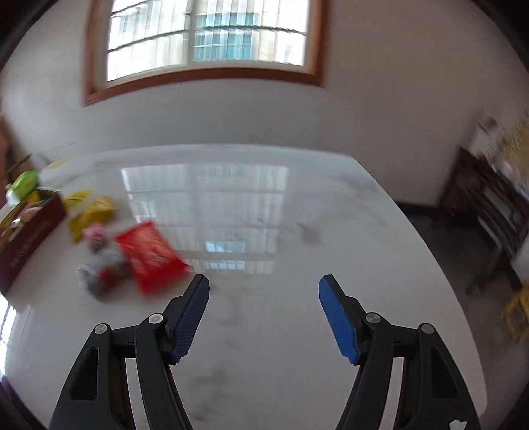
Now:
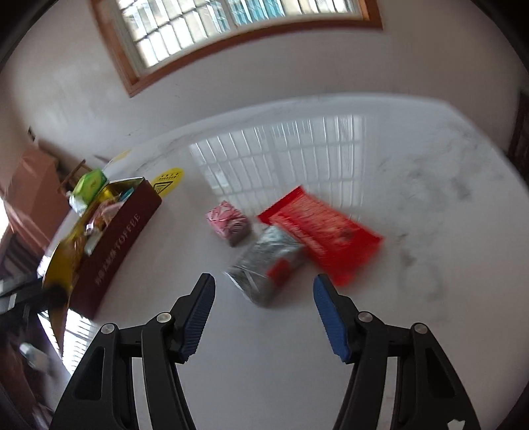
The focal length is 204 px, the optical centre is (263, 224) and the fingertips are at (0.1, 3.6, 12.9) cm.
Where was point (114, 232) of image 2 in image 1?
[28, 230]
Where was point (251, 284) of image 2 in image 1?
[88, 280]
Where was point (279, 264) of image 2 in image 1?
[107, 269]
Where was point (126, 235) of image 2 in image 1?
[36, 235]
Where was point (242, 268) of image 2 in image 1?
[87, 268]
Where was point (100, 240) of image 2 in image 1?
[18, 234]
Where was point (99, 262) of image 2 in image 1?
[15, 251]
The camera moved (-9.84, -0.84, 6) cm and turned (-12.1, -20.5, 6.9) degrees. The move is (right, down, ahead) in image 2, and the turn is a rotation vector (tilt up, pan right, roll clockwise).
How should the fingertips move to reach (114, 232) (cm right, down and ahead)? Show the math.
Same point in image 1: (28, 230)
Lens distortion: too large to triangulate
Depth by eye ≈ 22.6 cm
Right of the camera ≈ -20.5 cm
Down from the camera ≈ 1.0 cm
Offset = (right, down, depth) - fingertips = (-20.5, 1.0, 22.6) - (0.1, 3.6, 12.9) = (-20.6, -2.6, 9.7) cm
Would closing now pinch that exact spot? no
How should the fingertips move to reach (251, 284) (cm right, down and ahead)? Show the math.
Same point in image 1: (88, 280)
Lens distortion: too large to triangulate
Depth by eye ≈ 14.5 cm
Right of the camera = (x - centre x) * depth / focal length = (251 - 263) * 14.5 / 204 = -0.9 cm
Down from the camera = (y - centre y) * depth / focal length = (284 - 224) * 14.5 / 204 = 4.3 cm
Offset = (right, down, depth) - fingertips = (-0.9, 4.3, 14.5) - (0.1, 3.6, 12.9) = (-1.0, 0.7, 1.6) cm
Would closing now pinch that exact spot? maybe
